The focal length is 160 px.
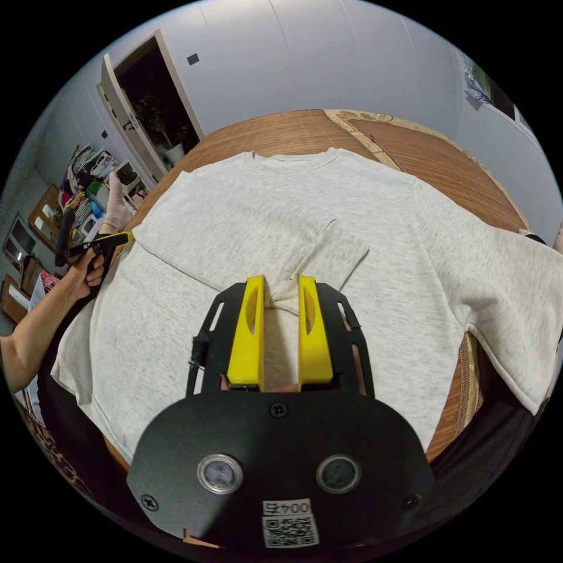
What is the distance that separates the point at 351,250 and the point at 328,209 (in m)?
0.099

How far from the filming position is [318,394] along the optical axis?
0.050 m

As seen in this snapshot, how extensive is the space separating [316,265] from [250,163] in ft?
1.249

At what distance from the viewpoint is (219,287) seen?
0.216m

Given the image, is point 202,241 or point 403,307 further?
point 202,241

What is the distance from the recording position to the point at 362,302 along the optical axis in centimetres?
17.1

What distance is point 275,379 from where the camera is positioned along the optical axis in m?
0.156

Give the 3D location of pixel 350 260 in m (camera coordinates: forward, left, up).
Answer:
(0.187, -0.085, 0.030)

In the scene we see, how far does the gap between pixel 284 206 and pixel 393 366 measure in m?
0.261

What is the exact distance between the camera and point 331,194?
0.849 feet

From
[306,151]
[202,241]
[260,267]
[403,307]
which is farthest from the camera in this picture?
[306,151]

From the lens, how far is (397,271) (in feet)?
0.575

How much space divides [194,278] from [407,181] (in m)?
0.432

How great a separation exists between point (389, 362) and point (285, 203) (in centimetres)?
26.2

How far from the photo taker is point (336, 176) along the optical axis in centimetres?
27.8

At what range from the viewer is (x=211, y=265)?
23.3 centimetres

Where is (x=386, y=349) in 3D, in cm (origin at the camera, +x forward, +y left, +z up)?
(14.3, -11.3, -6.8)

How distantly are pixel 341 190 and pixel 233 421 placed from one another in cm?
33.2

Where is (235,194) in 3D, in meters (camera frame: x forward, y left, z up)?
(0.308, 0.095, 0.191)

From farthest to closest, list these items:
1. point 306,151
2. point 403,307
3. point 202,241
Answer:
point 306,151
point 202,241
point 403,307

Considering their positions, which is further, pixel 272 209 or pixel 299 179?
pixel 299 179

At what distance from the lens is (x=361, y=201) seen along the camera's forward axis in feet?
0.773

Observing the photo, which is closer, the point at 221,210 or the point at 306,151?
the point at 221,210
